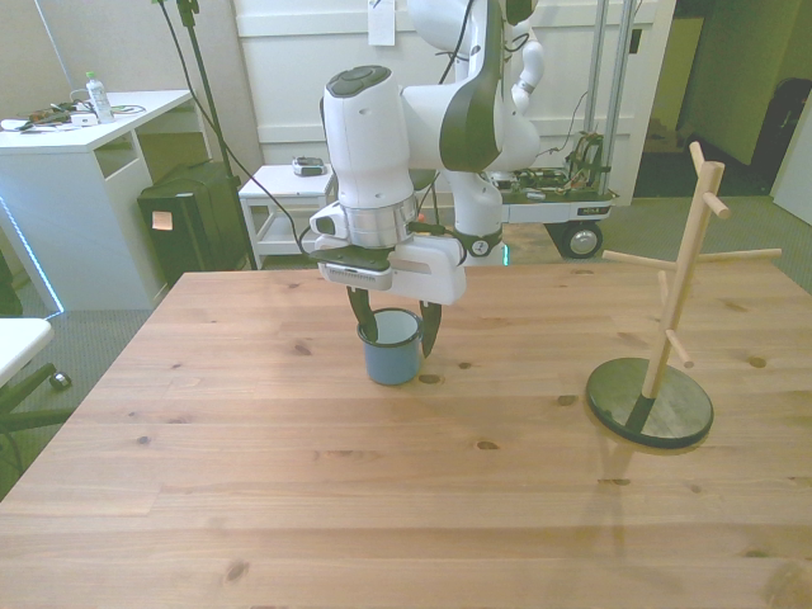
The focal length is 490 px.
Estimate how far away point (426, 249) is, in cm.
55.3
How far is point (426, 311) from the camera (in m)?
0.62
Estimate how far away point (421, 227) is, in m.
0.56
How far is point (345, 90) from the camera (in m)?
0.48
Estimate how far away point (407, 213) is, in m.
0.56
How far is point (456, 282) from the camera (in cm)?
57.7
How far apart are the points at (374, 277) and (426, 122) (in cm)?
19.3
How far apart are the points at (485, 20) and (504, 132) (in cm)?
15.5
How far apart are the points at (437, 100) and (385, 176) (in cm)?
10.8
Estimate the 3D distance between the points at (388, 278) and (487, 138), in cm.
19.8
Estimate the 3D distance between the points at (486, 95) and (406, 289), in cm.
23.5
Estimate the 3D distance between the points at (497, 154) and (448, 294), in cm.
17.1
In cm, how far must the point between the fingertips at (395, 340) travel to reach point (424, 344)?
5.0
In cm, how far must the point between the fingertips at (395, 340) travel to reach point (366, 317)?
5.2
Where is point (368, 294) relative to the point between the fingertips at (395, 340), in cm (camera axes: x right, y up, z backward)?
-3.6, 6.4, 1.2
